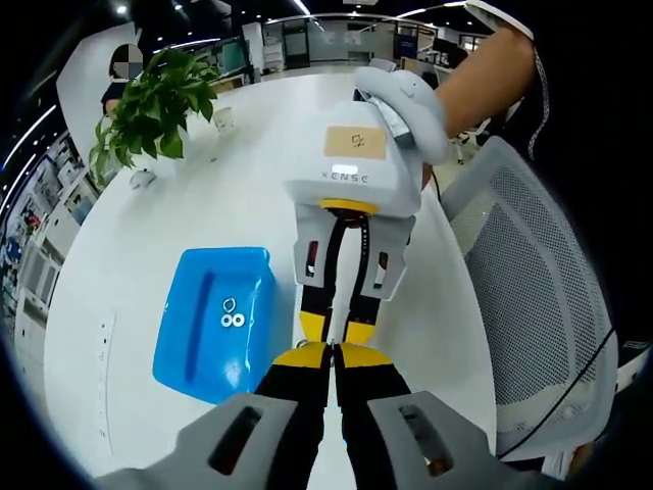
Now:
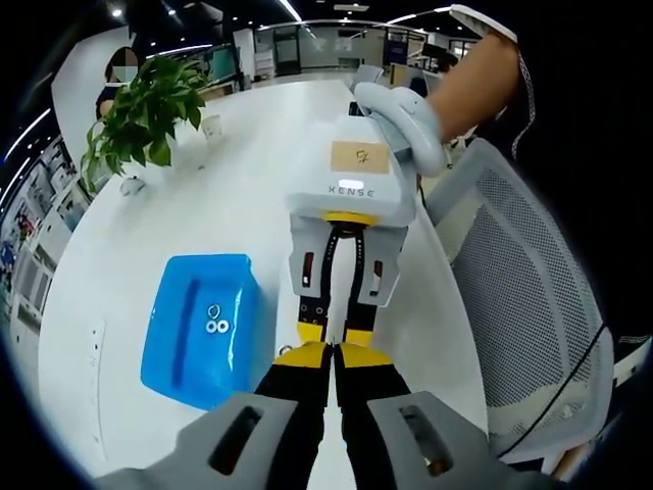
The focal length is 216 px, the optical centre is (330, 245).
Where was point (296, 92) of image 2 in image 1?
[306, 85]
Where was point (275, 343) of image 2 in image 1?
[293, 337]
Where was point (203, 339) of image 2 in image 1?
[218, 333]
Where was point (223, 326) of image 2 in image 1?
[239, 320]
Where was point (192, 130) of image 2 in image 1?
[204, 122]
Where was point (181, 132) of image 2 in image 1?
[192, 124]
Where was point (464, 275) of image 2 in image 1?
[479, 272]
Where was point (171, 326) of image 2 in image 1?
[185, 320]
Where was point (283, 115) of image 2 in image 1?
[295, 108]
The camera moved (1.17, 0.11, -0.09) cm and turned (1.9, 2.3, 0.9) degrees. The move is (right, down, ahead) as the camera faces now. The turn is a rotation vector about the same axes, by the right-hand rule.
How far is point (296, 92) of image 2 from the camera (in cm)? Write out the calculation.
Same point in image 1: (306, 85)
Lens distortion: too large to triangulate
Estimated depth ≈ 93.3 cm
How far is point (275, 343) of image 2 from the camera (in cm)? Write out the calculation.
Same point in image 1: (293, 337)
Lens distortion: too large to triangulate
Estimated depth ≈ 21.3 cm
